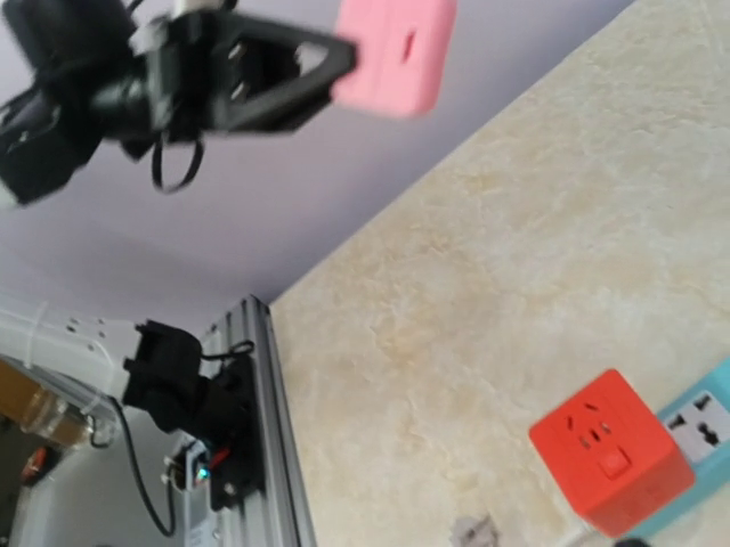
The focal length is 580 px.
Tell me if the spot at (703, 433) is nearer to the camera than 20 centimetres. nope
Tell me if the spot at (116, 116) is nearer to the camera than 14 centimetres. nope
Tell me if the spot at (589, 357) is nearer to the camera than 90 centimetres. yep
Tell me if the spot at (222, 27) is nearer to the camera than 58 centimetres. yep
Tell me if the spot at (589, 76) is nearer to the camera than 200 centimetres. yep
Tell me if the spot at (281, 405) is nearer to the camera than 100 centimetres. yep
depth of the spot at (259, 520)
(Unit: cm) A rough figure will do. 52
Give me the direct distance from the spot at (703, 433) to the spot at (589, 357). (Unit: cm) A rough figure will do. 12
